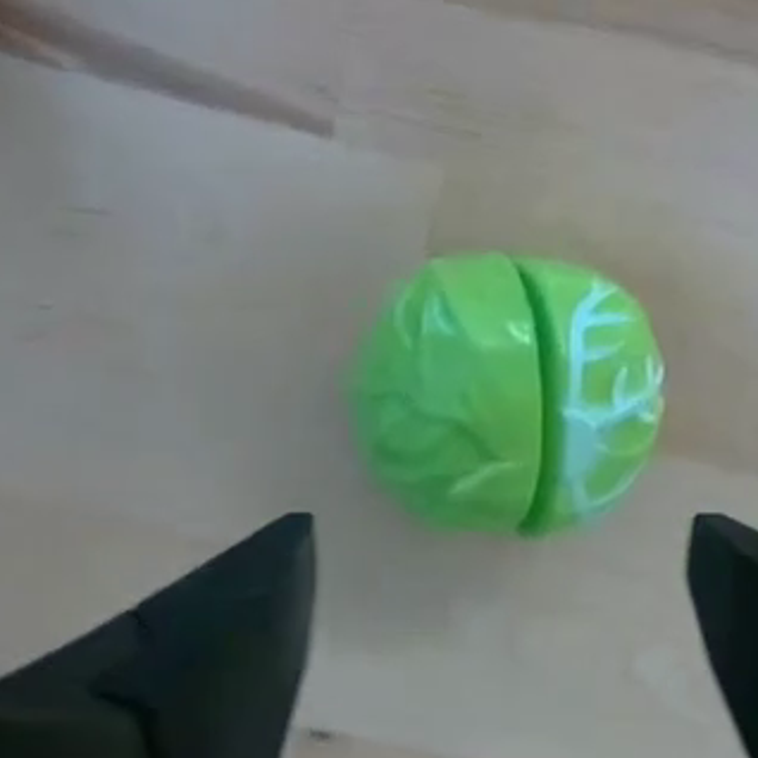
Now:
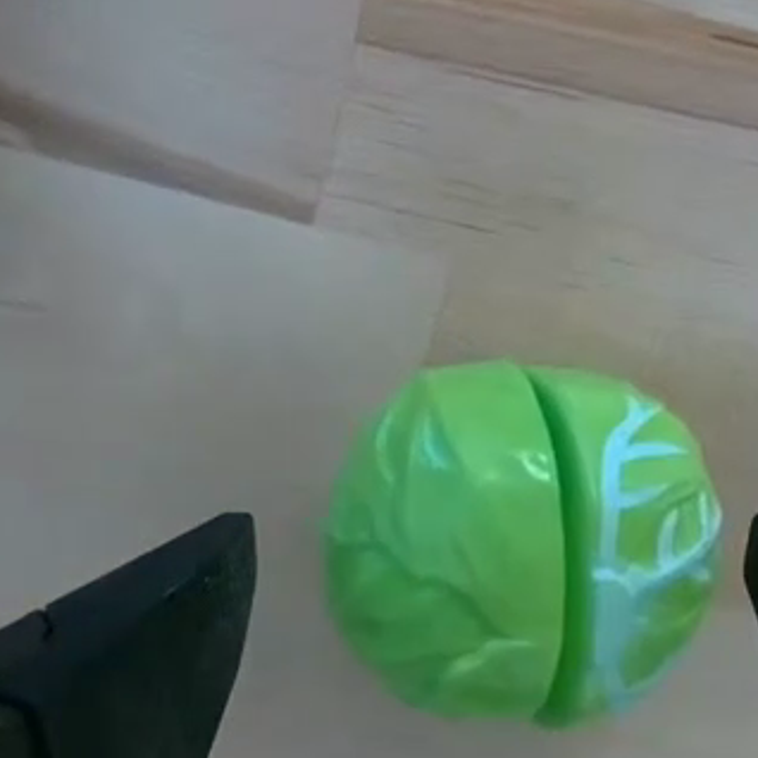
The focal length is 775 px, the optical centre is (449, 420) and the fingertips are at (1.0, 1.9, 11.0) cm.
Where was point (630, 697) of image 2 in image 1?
[593, 509]
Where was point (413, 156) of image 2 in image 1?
[414, 74]
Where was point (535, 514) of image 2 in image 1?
[520, 368]
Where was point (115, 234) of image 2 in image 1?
[162, 147]
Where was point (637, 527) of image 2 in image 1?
[597, 377]
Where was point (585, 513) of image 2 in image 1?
[557, 366]
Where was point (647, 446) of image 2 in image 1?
[605, 316]
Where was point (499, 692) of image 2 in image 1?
[491, 504]
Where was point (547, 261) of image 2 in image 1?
[524, 165]
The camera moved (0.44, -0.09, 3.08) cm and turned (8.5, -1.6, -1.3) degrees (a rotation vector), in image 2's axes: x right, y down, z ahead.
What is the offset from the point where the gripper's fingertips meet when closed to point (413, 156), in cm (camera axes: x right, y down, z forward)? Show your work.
Match in image 1: (414, 74)
Lens distortion: small
Corrected for the turn = (414, 74) rotated by (-8.5, 1.6, 1.3) degrees = (443, 204)
Disparity in y = 204 - 156 = 48 px
Pixels from centre = 204 - 420 = -216 px
Depth = (focal length · move down - pixels from centre · move ahead) / disparity = (775 · (-0.09) - (-216) · 3.08) / 48 = (-69.75 - (-665.28)) / 48 = 595.53 / 48 = 12.4 cm
Right of the camera = (x - centre x) · depth / focal length = (413 - 449) · 12.4 / 775 = -0.6 cm
Down from the camera = (y - centre y) · depth / focal length = (156 - 420) · 12.4 / 775 = -4.2 cm
From the fingertips = (right, down, depth) - fingertips = (-0.6, -4.2, 12.4) - (1.0, 1.9, 11.0) = (-1.6, -6.1, 1.4) cm
Would closing now pinch that exact spot? no
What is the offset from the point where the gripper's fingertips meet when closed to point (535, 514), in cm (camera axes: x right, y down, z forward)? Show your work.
Match in image 1: (520, 368)
Lens distortion: small
Corrected for the turn = (520, 368) rotated by (-8.5, 1.6, 1.3) degrees = (542, 485)
Disparity in y = 485 - 514 = -29 px
Pixels from centre = 485 - 420 = 65 px
Depth = (focal length · move down - pixels from centre · move ahead) / disparity = (775 · (-0.09) - 65 · 3.08) / (-29) = (-69.75 - 200.2) / (-29) = -269.95 / (-29) = 9.3 cm
Right of the camera = (x - centre x) · depth / focal length = (535 - 449) · 9.3 / 775 = 1.0 cm
Down from the camera = (y - centre y) · depth / focal length = (514 - 420) · 9.3 / 775 = 1.1 cm
From the fingertips = (right, down, depth) - fingertips = (1.0, 1.1, 9.3) - (1.0, 1.9, 11.0) = (0.0, -0.8, -1.7) cm
Would closing now pinch that exact spot? maybe
